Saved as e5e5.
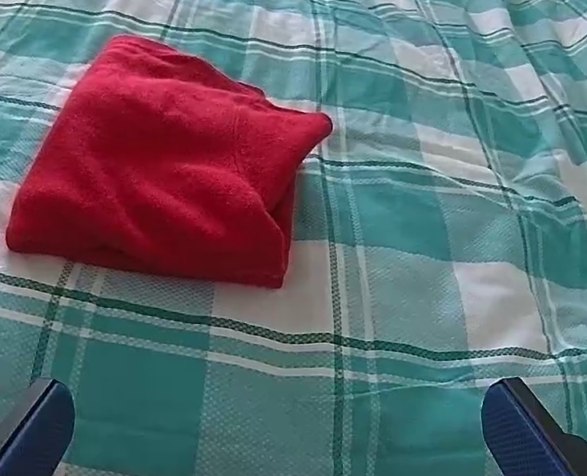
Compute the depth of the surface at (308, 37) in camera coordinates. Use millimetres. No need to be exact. 526 millimeters.
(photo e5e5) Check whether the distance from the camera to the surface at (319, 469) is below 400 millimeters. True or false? True.
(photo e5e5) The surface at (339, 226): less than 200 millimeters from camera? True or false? False.
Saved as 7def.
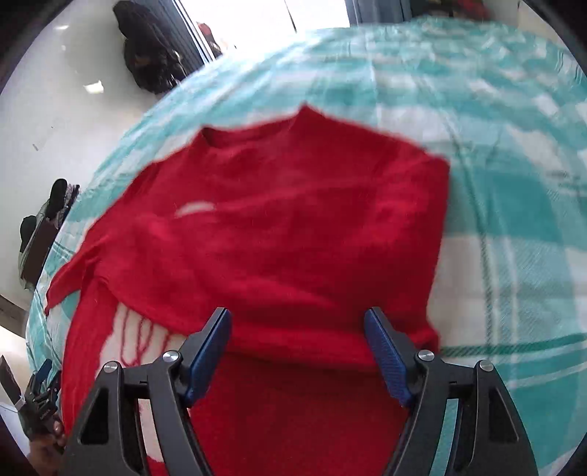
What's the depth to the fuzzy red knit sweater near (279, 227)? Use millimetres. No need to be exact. 153 millimeters.
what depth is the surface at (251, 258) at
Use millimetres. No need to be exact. 144 millimeters.
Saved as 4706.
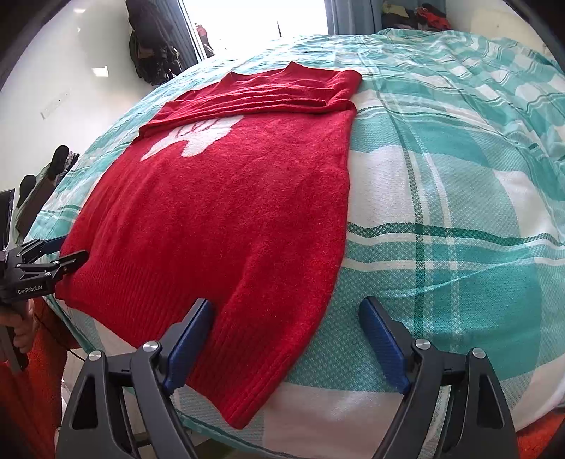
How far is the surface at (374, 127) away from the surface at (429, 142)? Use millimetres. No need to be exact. 56 millimeters.
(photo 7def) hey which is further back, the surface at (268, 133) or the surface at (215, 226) The surface at (268, 133).
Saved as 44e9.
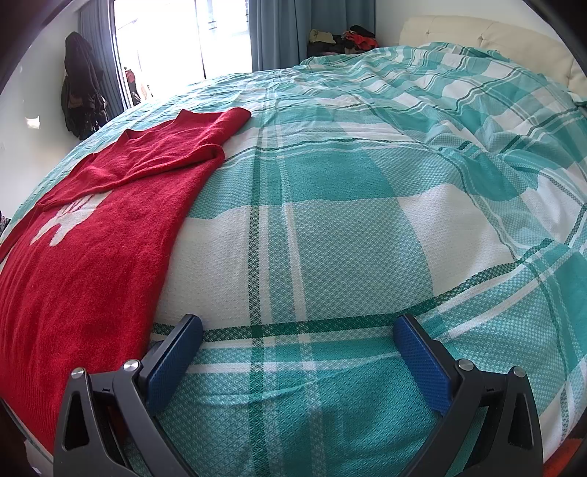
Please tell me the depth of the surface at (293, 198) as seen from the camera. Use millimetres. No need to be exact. 137 millimeters.
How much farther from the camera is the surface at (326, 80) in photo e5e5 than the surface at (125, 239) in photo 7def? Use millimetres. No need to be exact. 278 millimeters.
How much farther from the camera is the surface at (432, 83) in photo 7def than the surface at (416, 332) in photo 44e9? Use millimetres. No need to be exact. 154 millimeters.
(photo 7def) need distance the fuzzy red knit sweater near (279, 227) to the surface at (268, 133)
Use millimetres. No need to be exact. 122 millimeters.
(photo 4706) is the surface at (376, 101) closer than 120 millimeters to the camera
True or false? False.
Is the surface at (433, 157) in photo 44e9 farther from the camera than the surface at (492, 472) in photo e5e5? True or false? False.
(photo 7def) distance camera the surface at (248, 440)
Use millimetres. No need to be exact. 86 millimeters.
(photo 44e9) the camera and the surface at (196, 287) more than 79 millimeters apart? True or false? True.
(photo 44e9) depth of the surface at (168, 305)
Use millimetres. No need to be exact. 95 millimeters.
